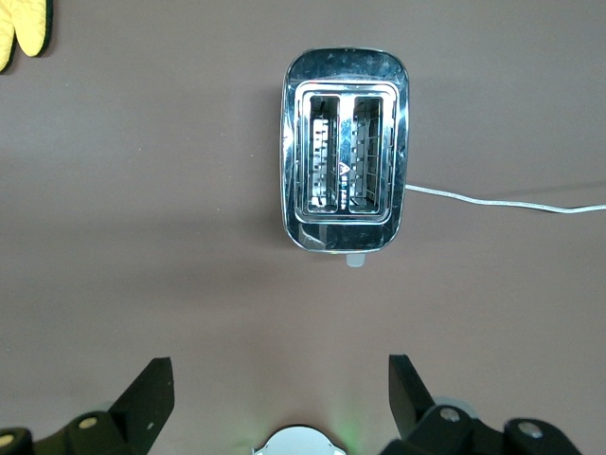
how far away is pixel (587, 82) from the camera in this shot
In centimeters, please.

That's 58.8 cm.

Distance between pixel (56, 164) and pixel (265, 268) please
In centimeters, please.

About 39.6 cm.

Estimate how far from the lens pixel (199, 408) is. In centimeters, please.

Close to 71.1 cm.

What distance separates pixel (265, 268) from the camera (centimeters)?

Roughly 65.4 cm.

What is the distance between the camera and pixel (56, 164) (centimeters)?

Approximately 61.5 cm.

Pixel (433, 188) is how far from the camera (centimeters)?

Pixel (433, 188) sits about 62.3 cm away.

Depth of pixel (579, 342) from the viewer (centimeters)?

About 68.0 cm.

Give me the range from the camera to pixel (440, 408). In centimeters, please.

10.8 cm, roughly.

